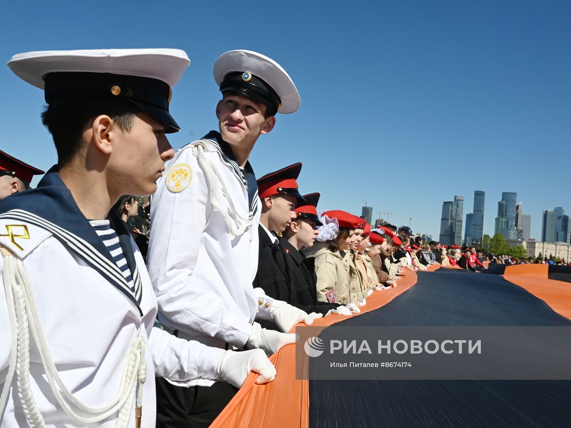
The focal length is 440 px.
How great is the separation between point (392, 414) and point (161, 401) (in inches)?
44.9

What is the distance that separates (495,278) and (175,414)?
4.11 meters

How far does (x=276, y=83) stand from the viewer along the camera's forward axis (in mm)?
2676

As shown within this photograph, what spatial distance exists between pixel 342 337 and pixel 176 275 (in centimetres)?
92

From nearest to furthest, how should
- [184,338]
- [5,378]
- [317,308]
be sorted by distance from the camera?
1. [5,378]
2. [184,338]
3. [317,308]

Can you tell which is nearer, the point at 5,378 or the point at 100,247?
the point at 5,378

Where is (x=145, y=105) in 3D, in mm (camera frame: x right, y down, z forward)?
(-448, -348, 1422)

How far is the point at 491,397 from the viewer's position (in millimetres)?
1574

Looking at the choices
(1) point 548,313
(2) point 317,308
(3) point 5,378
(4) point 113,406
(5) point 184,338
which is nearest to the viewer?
(3) point 5,378

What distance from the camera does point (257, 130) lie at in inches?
103

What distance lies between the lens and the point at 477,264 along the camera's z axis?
18410 mm

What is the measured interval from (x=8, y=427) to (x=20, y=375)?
0.46 feet

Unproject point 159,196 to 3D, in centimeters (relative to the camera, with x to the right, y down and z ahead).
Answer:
(-60, -8, 210)

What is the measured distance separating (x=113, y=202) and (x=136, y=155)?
0.19 metres

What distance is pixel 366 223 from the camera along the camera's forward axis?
7.41 meters

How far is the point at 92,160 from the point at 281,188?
9.43 ft

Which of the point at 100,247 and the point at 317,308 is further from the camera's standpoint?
the point at 317,308

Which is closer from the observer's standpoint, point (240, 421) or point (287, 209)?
point (240, 421)

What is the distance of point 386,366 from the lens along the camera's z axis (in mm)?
1886

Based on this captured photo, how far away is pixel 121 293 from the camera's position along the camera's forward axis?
1291 mm

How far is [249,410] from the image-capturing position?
151 centimetres

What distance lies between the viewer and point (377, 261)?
29.9 ft

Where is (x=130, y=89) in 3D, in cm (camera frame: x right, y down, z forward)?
(-49, -39, 140)
